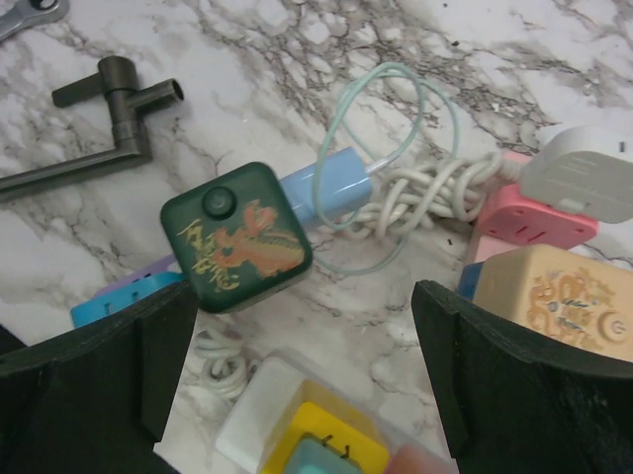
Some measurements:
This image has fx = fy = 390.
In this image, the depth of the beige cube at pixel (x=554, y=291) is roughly 17.5 centimeters.
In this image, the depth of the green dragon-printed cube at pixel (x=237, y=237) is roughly 17.0 centimeters.
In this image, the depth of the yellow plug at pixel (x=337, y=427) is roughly 22.0 centimeters.
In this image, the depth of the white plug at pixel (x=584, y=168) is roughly 19.9 centimeters.
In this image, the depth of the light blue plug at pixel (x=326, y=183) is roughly 18.9 centimeters.
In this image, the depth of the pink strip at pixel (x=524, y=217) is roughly 25.3 centimeters.
